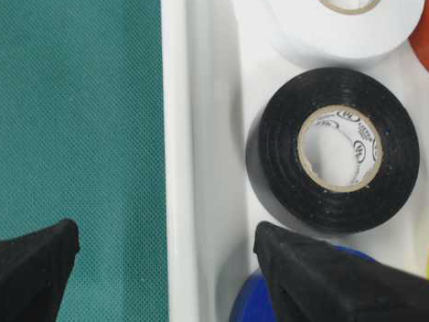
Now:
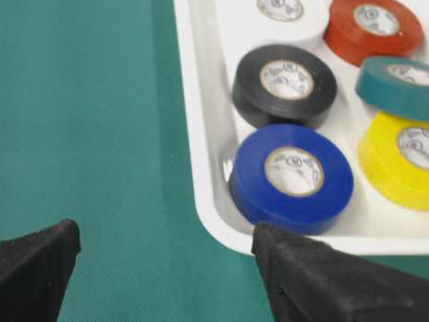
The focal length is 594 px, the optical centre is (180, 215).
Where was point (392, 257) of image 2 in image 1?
out of view
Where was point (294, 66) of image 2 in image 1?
[357, 117]
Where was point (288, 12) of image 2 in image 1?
out of view
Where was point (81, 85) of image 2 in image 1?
[0, 136]
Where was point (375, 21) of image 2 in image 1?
out of view
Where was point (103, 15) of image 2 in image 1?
out of view
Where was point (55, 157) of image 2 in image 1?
out of view
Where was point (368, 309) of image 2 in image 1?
on the gripper
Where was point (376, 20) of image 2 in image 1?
out of view
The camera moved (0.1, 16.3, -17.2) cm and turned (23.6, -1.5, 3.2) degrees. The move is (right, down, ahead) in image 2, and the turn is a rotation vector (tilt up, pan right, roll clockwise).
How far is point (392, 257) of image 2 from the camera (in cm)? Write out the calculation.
In image 1: out of view, so can't triangulate
Estimated depth ≈ 36.6 cm
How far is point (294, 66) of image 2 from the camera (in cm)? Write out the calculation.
In image 1: (357, 117)
Lens distortion: small
Without the rotation = (357, 117) rotated by (-23.6, 1.5, -3.2) degrees = (378, 355)
Shift in y = 355 − 66 = 289 px
Pixels from centre = 355 − 215 = 140 px
Depth = (focal length × move down − pixels from centre × move ahead) / shift = (594 × 16.3 − 140 × (-17.2)) / 289 = (9682.2 − (-2408)) / 289 = 12090.2 / 289 = 41.8 cm
